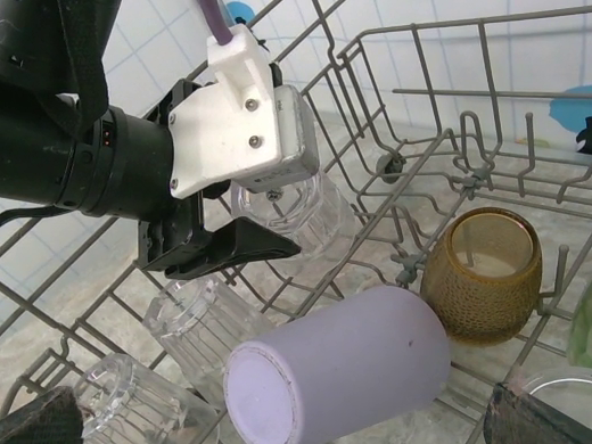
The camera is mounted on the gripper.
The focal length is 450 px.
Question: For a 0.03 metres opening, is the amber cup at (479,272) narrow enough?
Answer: no

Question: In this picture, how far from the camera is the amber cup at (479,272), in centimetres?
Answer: 25.6 centimetres from the camera.

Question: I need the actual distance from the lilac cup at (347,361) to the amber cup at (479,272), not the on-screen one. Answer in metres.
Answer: That's roughly 0.097 metres.

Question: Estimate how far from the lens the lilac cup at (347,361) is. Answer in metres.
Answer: 0.225 metres.

